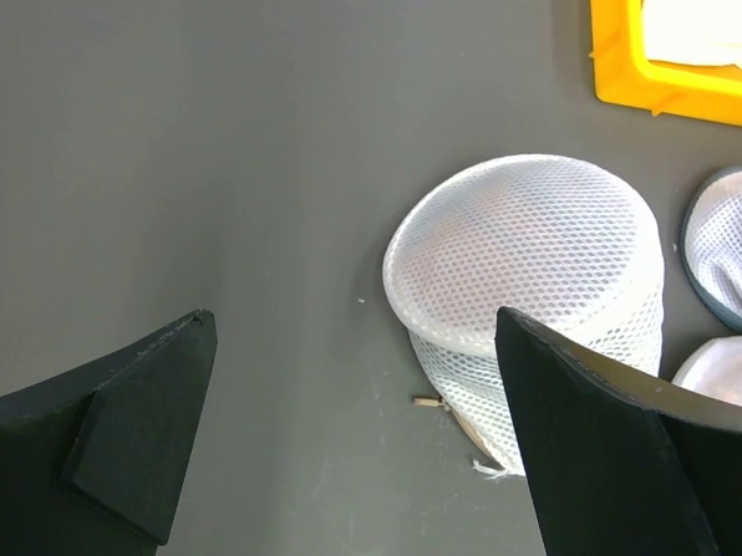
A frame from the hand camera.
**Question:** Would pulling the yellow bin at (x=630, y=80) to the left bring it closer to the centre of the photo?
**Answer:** yes

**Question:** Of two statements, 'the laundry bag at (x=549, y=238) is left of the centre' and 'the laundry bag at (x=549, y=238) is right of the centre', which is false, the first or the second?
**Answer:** the first

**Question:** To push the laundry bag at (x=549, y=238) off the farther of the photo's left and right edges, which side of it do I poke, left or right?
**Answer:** right

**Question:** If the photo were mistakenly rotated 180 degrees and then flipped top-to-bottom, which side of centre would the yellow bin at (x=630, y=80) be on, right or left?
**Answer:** left

